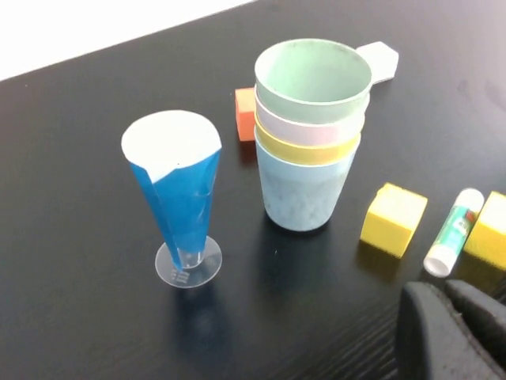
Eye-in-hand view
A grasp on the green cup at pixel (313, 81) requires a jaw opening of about 72 millimeters.
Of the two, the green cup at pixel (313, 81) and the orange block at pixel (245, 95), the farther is the orange block.
